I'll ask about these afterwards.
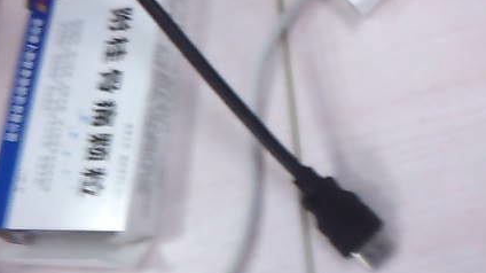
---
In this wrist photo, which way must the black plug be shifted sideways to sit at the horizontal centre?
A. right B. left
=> B.
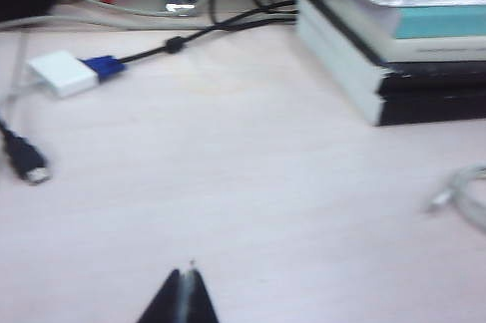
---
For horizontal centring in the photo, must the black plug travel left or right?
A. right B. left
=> A.
